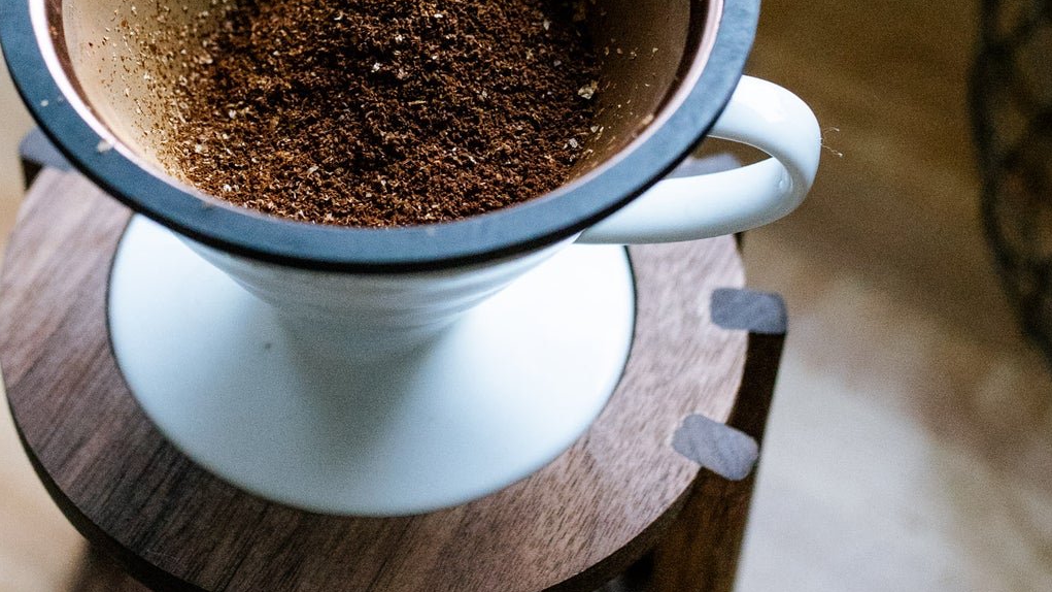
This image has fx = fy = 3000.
Guess the length of the dripper base ring seen at column 376, row 403. (in centimetres) approx. 8.5 cm
